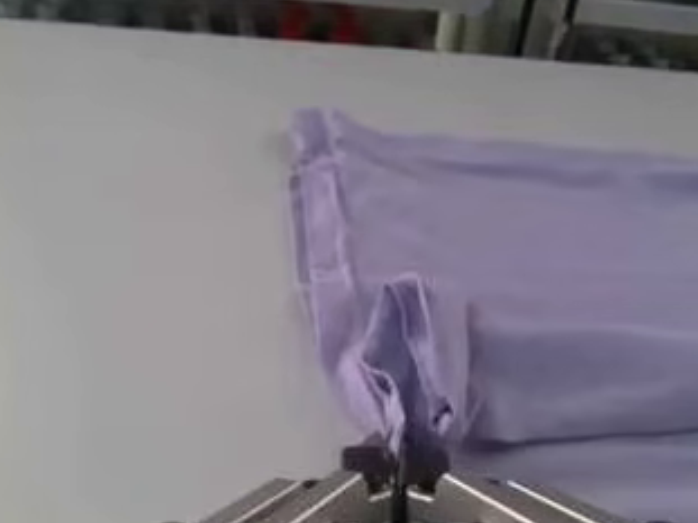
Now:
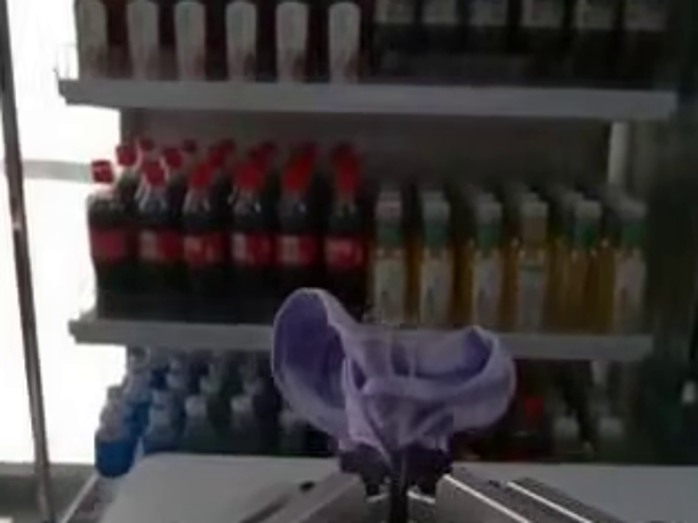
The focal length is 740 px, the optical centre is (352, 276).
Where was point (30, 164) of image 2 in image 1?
out of view
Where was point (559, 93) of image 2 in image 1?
out of view
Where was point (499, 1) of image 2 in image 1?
out of view
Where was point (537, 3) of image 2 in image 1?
out of view
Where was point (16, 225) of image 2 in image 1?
out of view
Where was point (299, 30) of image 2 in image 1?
out of view
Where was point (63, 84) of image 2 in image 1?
out of view
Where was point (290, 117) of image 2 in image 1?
out of view
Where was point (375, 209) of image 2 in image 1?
out of view
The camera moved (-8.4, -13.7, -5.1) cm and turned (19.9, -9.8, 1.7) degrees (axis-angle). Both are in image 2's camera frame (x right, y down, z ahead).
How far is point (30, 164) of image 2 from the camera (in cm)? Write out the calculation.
Same point in image 1: out of view, so can't triangulate
Depth by eye ≈ 157.8 cm
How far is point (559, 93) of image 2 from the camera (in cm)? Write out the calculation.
Same point in image 1: out of view, so can't triangulate
Depth by eye ≈ 104.4 cm
